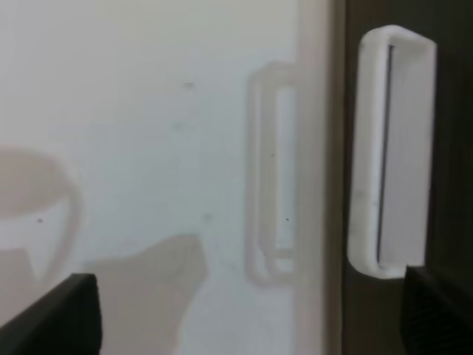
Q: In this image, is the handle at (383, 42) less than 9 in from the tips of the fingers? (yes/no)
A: Yes
